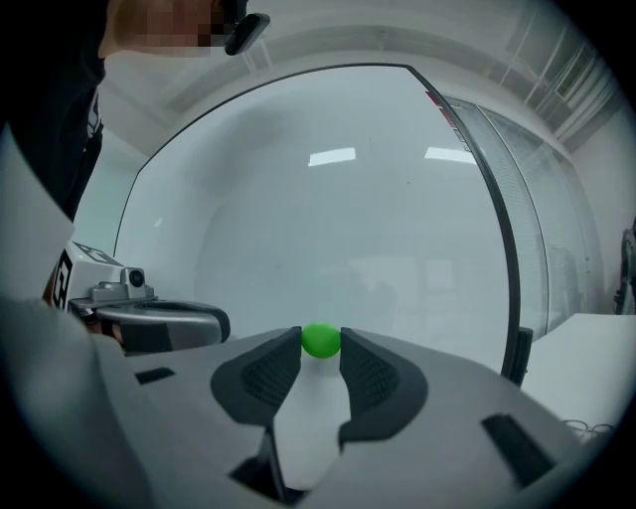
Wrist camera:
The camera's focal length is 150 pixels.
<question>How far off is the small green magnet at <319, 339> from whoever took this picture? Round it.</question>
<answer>0.11 m</answer>
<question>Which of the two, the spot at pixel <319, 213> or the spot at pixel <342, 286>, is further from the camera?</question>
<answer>the spot at pixel <319, 213></answer>
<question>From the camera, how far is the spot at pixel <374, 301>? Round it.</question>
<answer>0.14 m</answer>
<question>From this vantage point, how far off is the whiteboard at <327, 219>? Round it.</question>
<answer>0.17 m</answer>
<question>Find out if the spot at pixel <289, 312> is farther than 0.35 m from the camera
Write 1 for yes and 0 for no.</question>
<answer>0</answer>
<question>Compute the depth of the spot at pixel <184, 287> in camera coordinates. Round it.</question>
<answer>0.19 m</answer>
